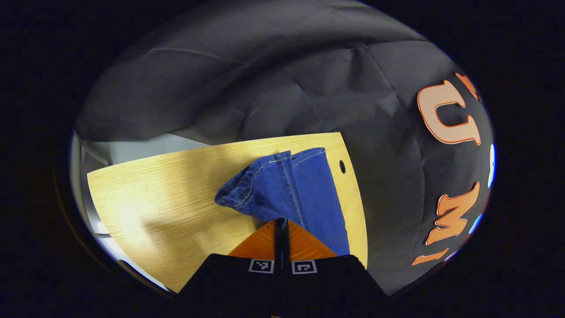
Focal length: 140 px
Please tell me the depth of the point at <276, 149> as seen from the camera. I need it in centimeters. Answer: about 28.5 cm
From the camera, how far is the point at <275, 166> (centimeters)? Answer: about 26.0 cm
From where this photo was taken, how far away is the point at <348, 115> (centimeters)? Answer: about 57.1 cm
